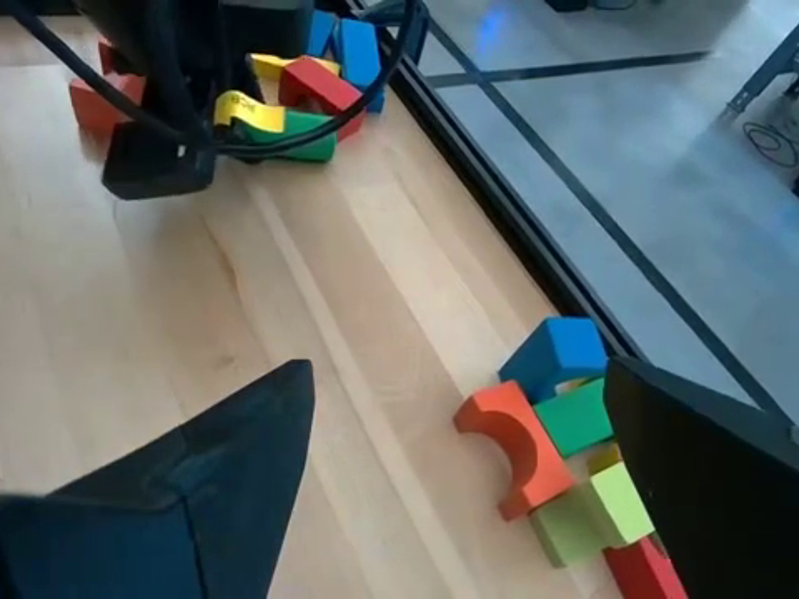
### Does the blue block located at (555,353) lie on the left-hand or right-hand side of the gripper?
That's right.

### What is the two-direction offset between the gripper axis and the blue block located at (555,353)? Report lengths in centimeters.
To center the blue block located at (555,353) on the tool axis, the gripper moves 6.6 cm to the right and 6.7 cm down.

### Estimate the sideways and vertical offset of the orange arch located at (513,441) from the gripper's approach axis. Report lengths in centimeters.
Aligning the claw with the orange arch located at (513,441) in the gripper frame takes 4.8 cm to the right and 11.7 cm down.

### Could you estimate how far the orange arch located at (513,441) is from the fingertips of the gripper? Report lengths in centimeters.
The orange arch located at (513,441) is 19.1 cm away.

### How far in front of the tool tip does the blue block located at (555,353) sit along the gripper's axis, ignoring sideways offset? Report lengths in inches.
5.8 in or so.

